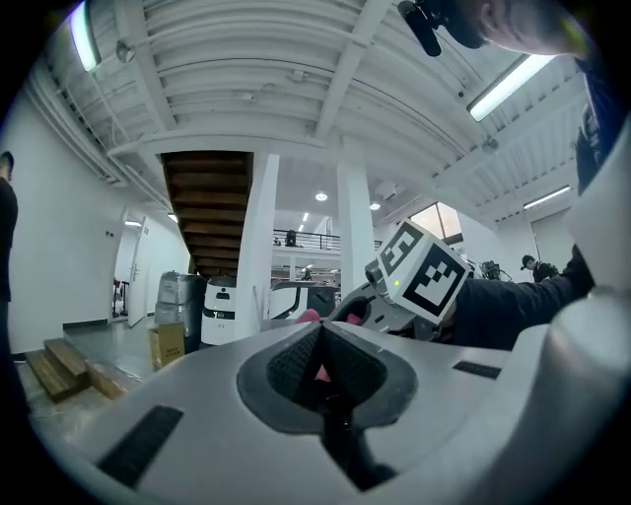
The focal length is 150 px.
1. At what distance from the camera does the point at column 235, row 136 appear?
113.6 cm.
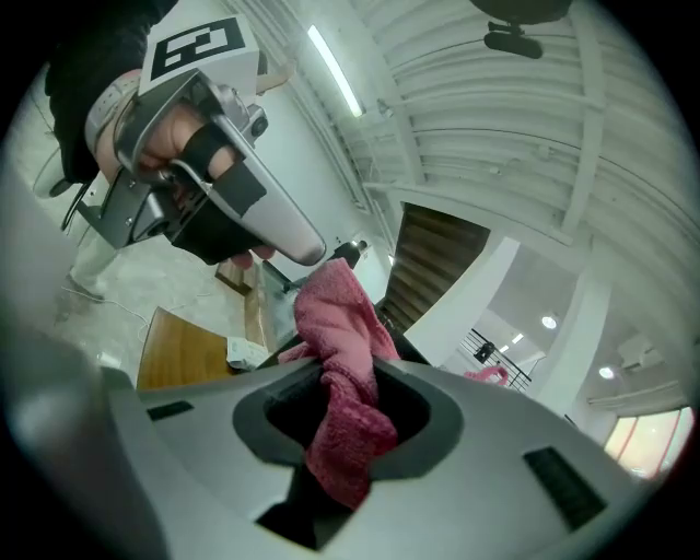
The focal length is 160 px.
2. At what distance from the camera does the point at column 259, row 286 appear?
229.5 cm.
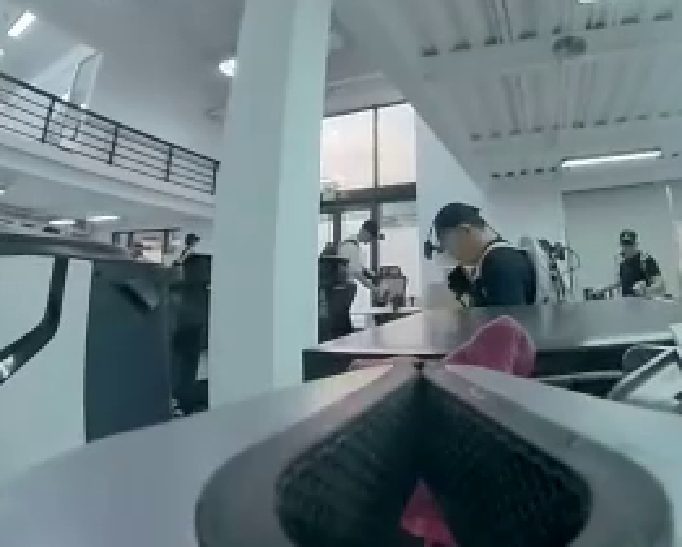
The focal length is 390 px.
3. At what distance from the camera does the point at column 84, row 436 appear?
103.3 cm.
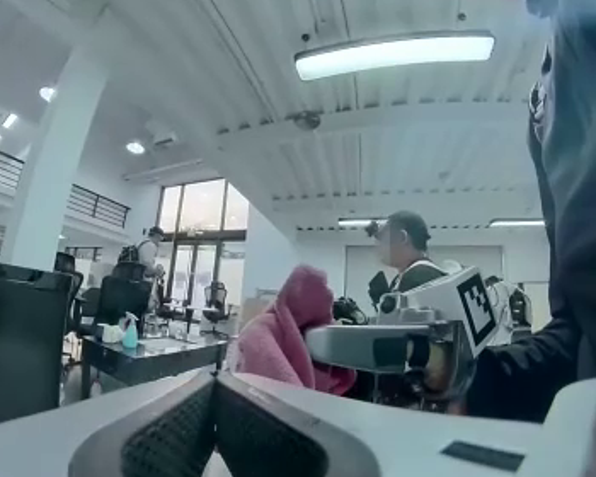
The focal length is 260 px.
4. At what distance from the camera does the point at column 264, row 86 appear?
198.7 cm.
